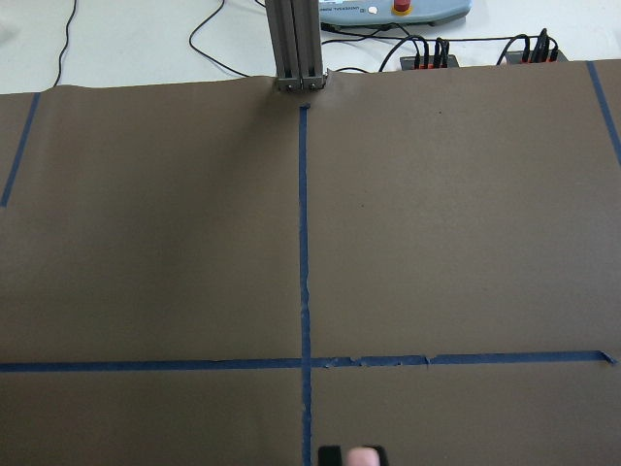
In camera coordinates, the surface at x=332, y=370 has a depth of 47.4 cm.
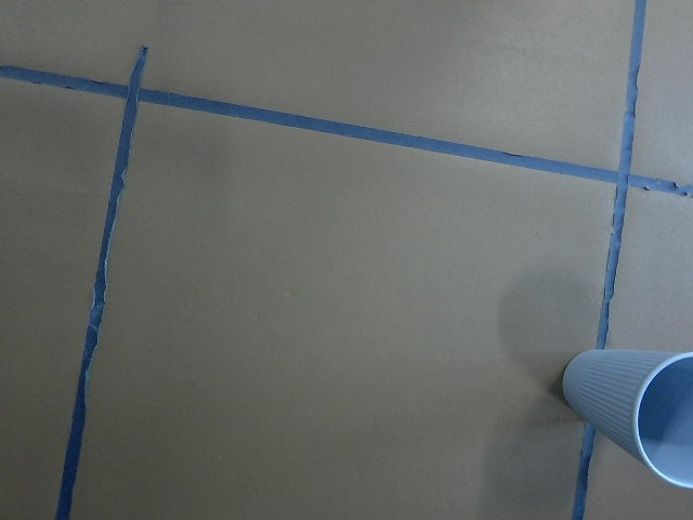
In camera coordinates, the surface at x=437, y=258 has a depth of 40.5 cm.
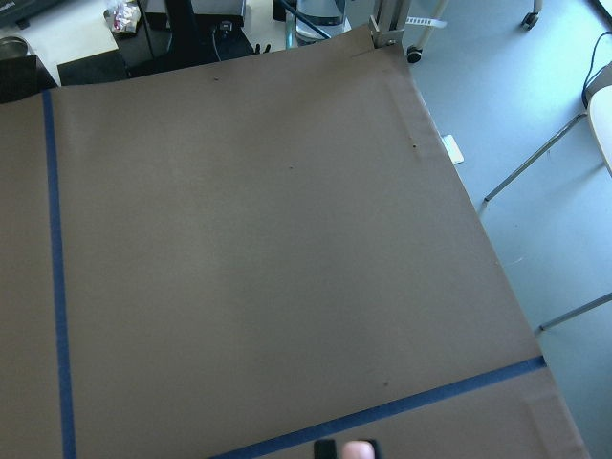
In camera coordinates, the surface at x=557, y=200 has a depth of 145.7 cm.
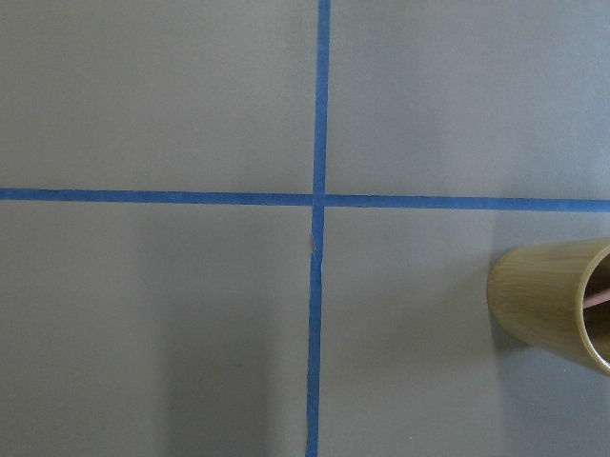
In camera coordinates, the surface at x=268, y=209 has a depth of 37.1 cm.
